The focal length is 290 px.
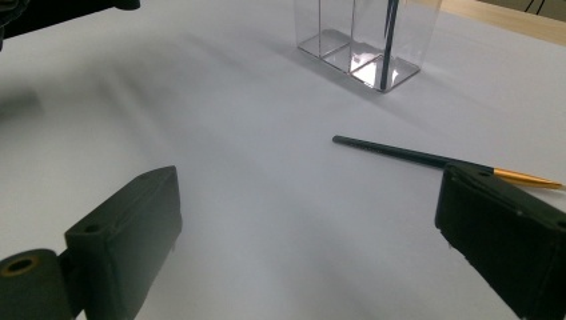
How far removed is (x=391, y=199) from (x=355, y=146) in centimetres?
5.1

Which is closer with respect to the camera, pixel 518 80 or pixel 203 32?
pixel 518 80

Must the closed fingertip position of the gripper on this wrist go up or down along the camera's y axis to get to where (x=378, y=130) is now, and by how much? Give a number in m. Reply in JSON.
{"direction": "up", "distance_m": 0.030}

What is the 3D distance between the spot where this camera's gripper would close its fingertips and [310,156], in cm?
11.2

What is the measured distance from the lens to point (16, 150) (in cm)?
26.5

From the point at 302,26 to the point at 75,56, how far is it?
30.0 centimetres

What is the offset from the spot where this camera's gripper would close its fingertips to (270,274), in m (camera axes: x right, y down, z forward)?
(-0.016, 0.060, 0.056)

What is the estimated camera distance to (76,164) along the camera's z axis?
244mm

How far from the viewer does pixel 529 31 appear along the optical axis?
0.343 meters

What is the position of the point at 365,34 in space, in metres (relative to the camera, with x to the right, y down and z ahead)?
(0.068, -0.104, 0.239)

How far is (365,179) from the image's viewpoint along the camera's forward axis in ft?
0.670

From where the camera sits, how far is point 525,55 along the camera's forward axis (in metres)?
0.277

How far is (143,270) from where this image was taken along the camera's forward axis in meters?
0.072

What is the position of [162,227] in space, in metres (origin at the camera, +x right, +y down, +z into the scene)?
(-0.034, 0.019, 0.081)

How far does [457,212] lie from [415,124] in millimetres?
172

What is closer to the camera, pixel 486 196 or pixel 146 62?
pixel 486 196

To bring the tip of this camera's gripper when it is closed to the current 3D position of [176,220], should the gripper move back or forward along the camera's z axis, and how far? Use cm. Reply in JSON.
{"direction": "back", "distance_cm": 2.3}

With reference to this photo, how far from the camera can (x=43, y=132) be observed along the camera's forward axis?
0.910 ft

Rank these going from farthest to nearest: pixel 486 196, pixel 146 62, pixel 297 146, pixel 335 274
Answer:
pixel 146 62 > pixel 297 146 > pixel 335 274 > pixel 486 196

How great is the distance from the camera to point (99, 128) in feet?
0.893

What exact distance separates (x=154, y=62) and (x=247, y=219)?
0.252 meters

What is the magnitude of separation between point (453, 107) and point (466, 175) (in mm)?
197

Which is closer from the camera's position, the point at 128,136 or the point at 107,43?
the point at 128,136

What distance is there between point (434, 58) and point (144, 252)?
313 mm

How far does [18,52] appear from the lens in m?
0.401

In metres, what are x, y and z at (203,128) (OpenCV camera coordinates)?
(-0.070, -0.027, 0.257)

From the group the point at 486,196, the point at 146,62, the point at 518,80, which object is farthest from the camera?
the point at 146,62
